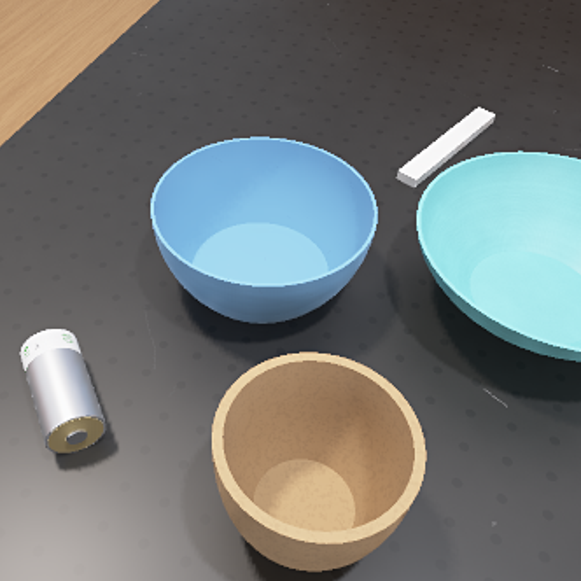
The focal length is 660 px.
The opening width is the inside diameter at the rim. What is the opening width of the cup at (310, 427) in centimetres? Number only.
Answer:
6.6
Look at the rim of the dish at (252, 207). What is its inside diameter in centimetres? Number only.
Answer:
10.7
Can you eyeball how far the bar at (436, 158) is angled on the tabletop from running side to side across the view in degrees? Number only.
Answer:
50
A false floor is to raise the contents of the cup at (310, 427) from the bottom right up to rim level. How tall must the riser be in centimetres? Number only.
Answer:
5.4
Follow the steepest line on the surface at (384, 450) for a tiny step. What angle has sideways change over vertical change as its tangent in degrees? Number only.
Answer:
11
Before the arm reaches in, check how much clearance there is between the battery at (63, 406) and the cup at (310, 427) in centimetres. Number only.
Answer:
5.6
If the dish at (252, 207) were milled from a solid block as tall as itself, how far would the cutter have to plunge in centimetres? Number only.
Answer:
4.6
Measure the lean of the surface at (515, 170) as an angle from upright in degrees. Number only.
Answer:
29
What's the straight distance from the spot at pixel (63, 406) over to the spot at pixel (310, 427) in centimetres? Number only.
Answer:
10.2
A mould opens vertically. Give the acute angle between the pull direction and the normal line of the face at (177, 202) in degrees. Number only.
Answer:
73
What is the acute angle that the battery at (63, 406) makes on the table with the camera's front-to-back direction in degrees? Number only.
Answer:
32
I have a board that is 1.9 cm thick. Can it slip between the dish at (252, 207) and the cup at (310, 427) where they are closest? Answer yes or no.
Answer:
Yes
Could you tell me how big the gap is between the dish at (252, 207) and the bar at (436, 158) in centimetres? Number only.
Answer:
7.1
